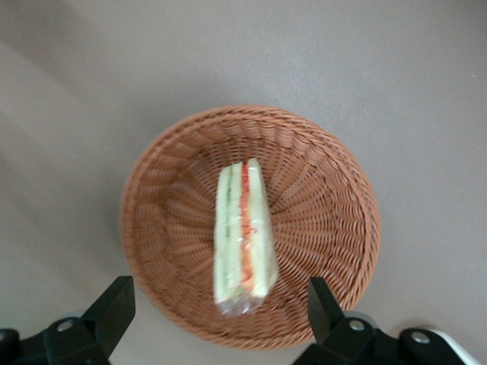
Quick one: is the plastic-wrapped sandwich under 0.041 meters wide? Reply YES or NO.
NO
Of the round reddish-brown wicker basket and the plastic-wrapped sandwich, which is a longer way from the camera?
The round reddish-brown wicker basket
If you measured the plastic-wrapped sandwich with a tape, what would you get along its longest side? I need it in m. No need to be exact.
~0.15 meters
